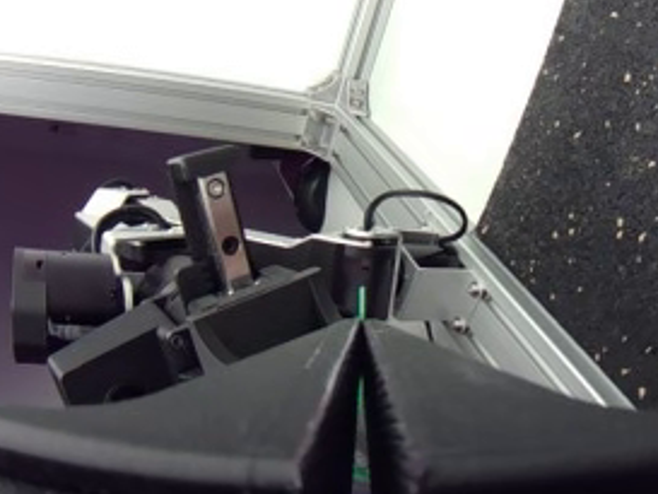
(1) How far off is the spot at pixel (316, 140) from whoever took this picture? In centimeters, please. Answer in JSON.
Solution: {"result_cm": 77.8}
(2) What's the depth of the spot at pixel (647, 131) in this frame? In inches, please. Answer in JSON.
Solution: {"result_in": 12.9}
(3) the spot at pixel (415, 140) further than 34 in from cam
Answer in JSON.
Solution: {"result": false}
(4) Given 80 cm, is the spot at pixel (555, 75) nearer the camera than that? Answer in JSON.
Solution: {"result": true}
